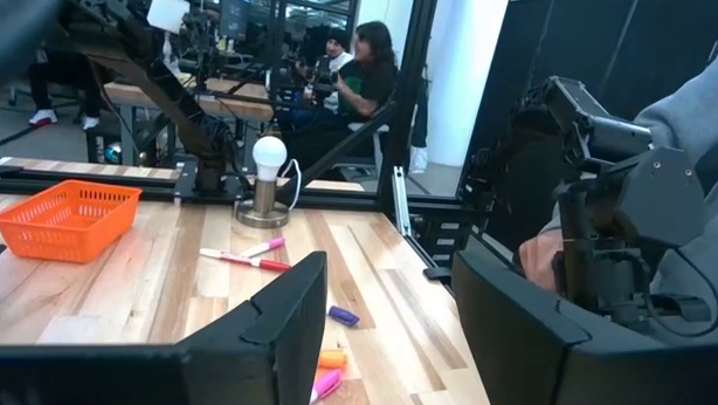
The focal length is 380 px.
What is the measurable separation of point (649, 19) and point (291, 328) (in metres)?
2.52

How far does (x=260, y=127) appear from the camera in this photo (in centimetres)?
189.8

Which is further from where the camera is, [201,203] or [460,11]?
[460,11]

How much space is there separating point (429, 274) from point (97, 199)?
1.788 ft

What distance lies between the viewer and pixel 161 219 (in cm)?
63.4

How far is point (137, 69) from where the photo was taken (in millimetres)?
462

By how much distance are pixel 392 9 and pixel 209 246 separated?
152.83 inches

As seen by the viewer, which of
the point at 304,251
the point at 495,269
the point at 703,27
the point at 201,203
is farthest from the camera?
the point at 703,27

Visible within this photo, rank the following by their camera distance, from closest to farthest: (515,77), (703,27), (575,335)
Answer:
1. (575,335)
2. (703,27)
3. (515,77)

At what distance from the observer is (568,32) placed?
90.99 inches

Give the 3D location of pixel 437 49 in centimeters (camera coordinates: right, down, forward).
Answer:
(73.8, -142.8, 354.8)

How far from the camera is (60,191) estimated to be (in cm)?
56.7

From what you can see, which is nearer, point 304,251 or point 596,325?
point 596,325

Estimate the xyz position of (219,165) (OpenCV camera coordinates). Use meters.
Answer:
(-0.258, -0.068, 0.699)

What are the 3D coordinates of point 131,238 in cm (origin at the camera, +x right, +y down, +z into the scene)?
(-34.1, 5.4, 56.3)

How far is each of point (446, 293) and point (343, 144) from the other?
0.35 m

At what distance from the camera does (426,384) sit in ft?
1.30

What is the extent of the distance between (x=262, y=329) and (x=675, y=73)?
7.844 ft

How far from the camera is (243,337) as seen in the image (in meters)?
0.06

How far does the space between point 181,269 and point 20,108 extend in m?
4.47

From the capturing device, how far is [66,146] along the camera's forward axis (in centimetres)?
302.2

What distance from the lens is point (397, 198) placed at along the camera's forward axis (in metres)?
0.78
